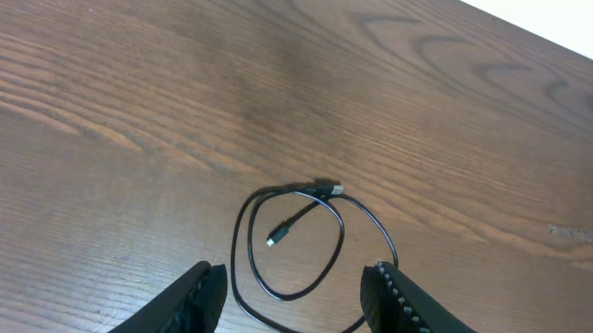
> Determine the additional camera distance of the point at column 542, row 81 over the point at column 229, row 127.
14.1 centimeters.
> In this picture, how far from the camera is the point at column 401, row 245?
39.2 centimeters.
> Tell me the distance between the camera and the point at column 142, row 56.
34.7 centimeters.
